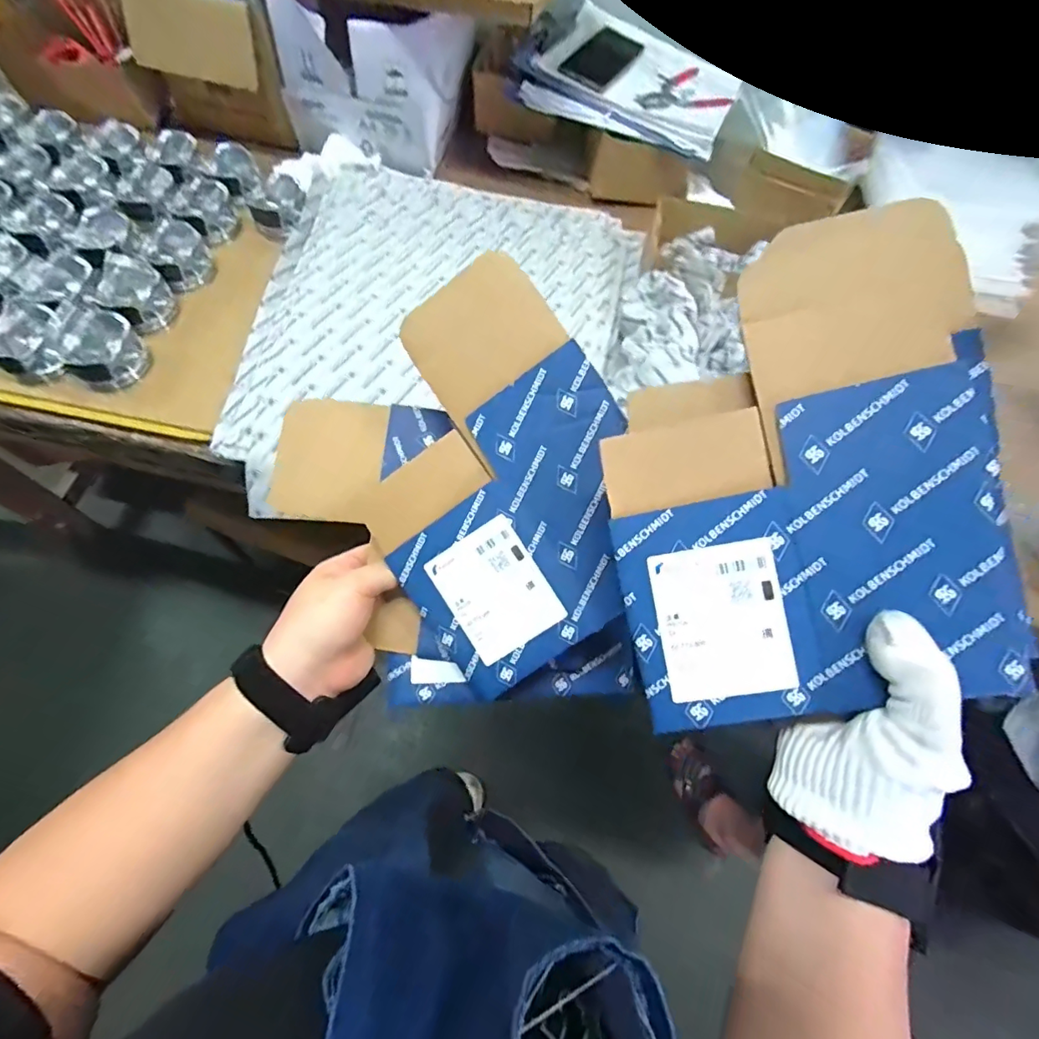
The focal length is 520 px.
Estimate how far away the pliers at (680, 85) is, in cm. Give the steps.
Opposite edges: (635, 99), (733, 98)
Real span across the view: about 15.4 cm
Span in pixels = sqrt((733 - 635)^2 + (99 - 98)^2) = 98 px
Depth = focal length * real span / span in pixels = 520 * 15.4 / 98 = 81.7 cm
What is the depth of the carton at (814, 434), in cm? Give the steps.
Opposite edges: (783, 230), (861, 712)
Real span across the view: about 24.3 cm
Span in pixels = sqrt((861 - 783)^2 + (712 - 230)^2) = 488 px
Depth = focal length * real span / span in pixels = 520 * 24.3 / 488 = 25.9 cm
